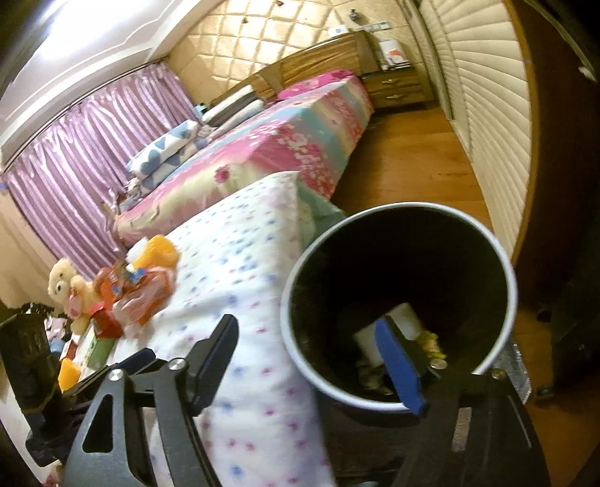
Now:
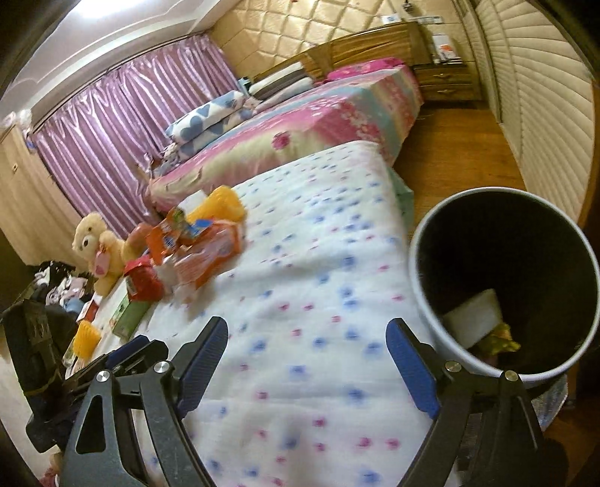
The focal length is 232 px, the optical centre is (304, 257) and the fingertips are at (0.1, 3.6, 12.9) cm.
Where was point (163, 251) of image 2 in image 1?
[113, 298]
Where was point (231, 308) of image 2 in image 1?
[164, 340]
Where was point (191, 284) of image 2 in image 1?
[136, 323]
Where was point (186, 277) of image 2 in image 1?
[131, 318]
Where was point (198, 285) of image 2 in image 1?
[142, 323]
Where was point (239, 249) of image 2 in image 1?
[170, 291]
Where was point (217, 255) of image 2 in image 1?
[154, 298]
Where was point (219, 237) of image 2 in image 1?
[154, 282]
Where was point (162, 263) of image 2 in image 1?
[112, 308]
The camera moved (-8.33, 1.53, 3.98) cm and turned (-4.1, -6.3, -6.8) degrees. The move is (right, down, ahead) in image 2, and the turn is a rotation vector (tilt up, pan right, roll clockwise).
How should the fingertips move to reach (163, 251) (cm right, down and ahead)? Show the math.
Same point in image 1: (113, 298)
Lens distortion: too large to triangulate
Depth: about 22.5 cm
Right of the camera: about -15.8 cm
Down from the camera: about -0.7 cm
From the fingertips = (right, down, depth) - fingertips = (-15.8, -0.7, 22.5) - (0.1, 3.6, 12.9) = (-15.9, -4.3, 9.6) cm
Between the fingers? no
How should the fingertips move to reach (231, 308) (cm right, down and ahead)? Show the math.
Same point in image 1: (164, 340)
Lens distortion: too large to triangulate
Depth: about 20.9 cm
Right of the camera: about -7.0 cm
Down from the camera: about 4.9 cm
From the fingertips = (right, down, depth) - fingertips = (-7.0, 4.9, 20.9) - (0.1, 3.6, 12.9) = (-7.1, 1.3, 8.0) cm
Between the fingers? no
